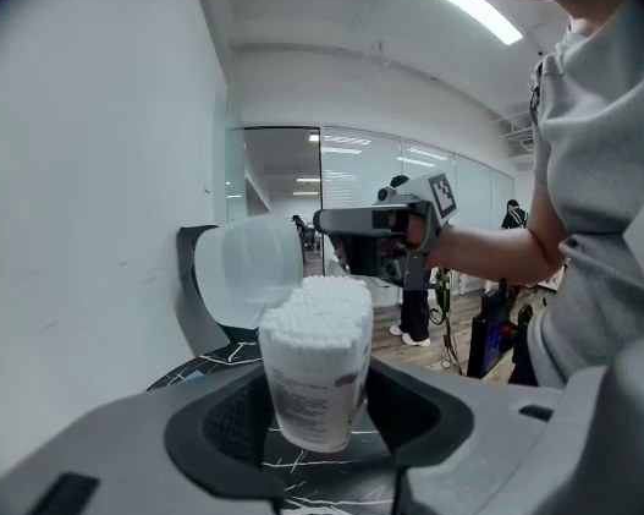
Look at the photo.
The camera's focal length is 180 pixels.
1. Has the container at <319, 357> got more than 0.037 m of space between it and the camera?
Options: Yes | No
Yes
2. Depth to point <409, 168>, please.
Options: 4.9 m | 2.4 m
2.4 m
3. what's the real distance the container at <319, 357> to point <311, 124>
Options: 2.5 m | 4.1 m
2.5 m
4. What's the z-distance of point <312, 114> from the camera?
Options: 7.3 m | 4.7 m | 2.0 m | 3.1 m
2.0 m
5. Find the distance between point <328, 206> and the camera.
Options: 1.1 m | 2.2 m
2.2 m
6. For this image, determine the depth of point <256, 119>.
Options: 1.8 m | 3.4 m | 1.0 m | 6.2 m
1.8 m
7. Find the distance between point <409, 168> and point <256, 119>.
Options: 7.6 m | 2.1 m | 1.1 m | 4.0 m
2.1 m
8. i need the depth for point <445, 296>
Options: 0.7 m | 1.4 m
1.4 m
